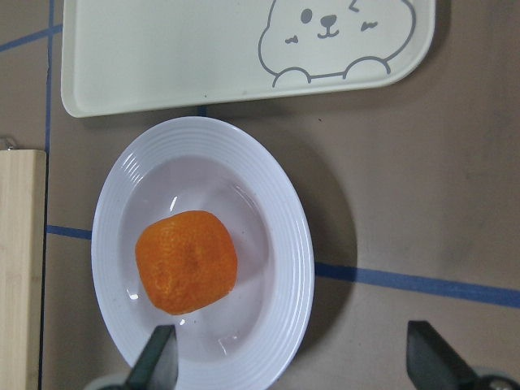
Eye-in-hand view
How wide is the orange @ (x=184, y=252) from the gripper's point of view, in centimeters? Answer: Around 6.7 centimeters across.
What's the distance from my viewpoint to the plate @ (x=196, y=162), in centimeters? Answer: Approximately 29.7 centimeters.
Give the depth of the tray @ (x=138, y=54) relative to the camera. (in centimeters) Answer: The camera is 36.3 centimeters from the tray @ (x=138, y=54).
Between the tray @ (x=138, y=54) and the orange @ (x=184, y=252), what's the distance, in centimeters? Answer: Close to 21.8 centimeters.
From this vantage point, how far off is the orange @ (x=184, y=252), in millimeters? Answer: The orange @ (x=184, y=252) sits about 249 millimeters away.
